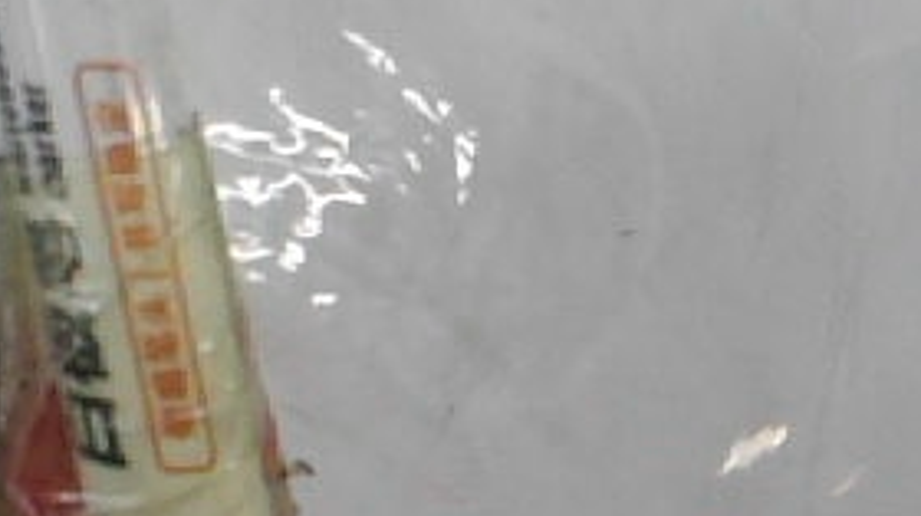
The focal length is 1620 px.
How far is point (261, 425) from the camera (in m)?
0.14
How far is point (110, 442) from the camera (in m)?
0.13
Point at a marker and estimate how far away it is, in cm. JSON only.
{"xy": [143, 468], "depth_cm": 12.7}
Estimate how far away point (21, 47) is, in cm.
12.2
